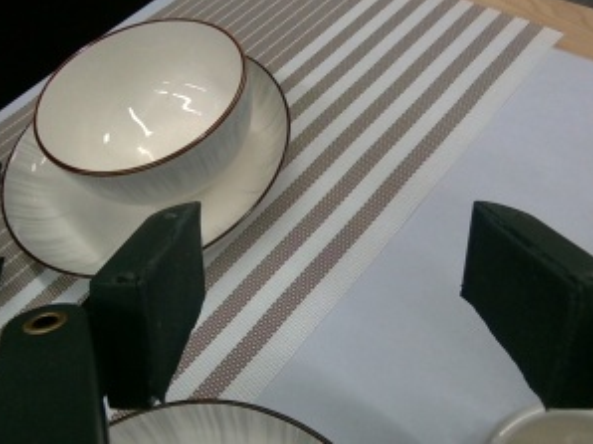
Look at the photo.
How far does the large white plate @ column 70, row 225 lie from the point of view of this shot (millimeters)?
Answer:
It's 265 millimeters away.
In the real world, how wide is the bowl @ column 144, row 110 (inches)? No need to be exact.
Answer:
5 inches or so.
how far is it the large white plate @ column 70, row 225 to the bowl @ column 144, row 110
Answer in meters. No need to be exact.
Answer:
About 0.08 meters apart.
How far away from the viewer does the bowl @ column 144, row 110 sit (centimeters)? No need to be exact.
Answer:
It's about 27 centimeters away.
